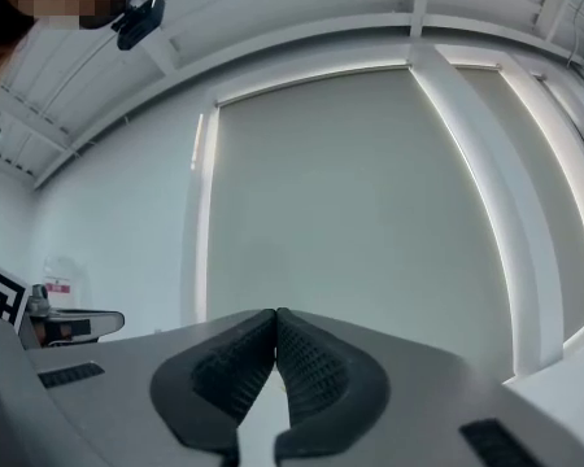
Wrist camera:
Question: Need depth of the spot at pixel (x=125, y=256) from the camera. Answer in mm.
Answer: It's 967 millimeters away.

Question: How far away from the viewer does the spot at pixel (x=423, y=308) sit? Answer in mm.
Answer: The spot at pixel (x=423, y=308) sits about 805 millimeters away.

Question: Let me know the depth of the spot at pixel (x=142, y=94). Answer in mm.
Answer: 1175 millimeters or so.

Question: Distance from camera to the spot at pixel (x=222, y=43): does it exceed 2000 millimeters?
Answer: nope

